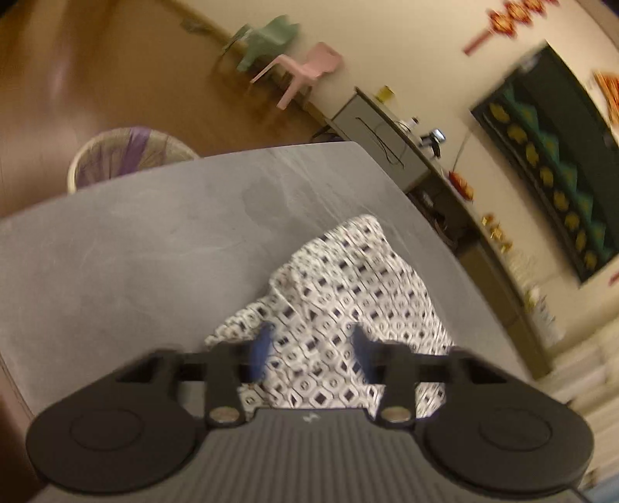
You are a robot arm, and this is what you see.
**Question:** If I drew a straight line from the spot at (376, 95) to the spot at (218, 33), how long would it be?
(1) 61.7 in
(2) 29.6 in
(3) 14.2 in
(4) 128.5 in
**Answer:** 1

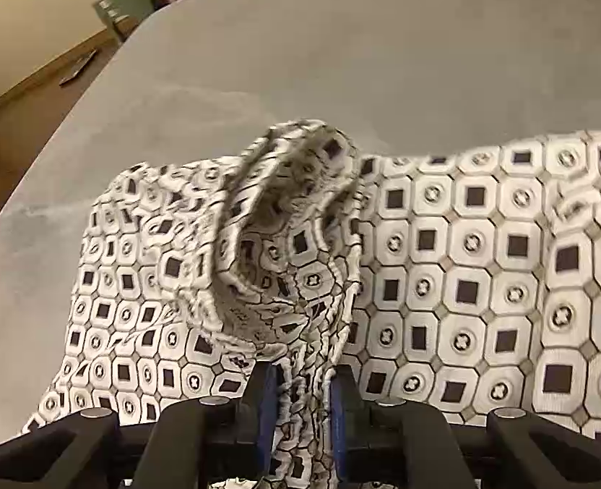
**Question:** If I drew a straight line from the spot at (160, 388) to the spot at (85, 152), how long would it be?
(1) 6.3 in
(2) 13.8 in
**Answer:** 2

